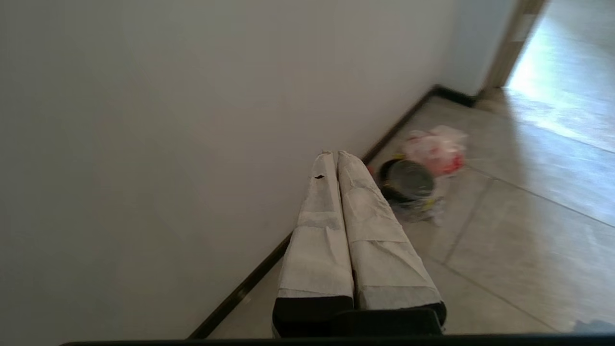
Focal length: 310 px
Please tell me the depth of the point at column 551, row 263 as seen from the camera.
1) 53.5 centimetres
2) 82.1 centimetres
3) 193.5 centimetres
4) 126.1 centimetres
2

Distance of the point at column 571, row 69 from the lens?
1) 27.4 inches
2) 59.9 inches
2

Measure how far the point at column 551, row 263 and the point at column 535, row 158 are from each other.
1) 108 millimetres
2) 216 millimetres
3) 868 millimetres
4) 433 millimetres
4

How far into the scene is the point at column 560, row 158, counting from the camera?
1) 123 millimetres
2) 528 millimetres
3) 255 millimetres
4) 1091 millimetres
4

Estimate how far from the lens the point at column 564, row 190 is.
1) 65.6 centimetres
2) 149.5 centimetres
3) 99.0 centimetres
3

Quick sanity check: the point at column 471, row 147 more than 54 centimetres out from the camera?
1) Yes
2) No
1

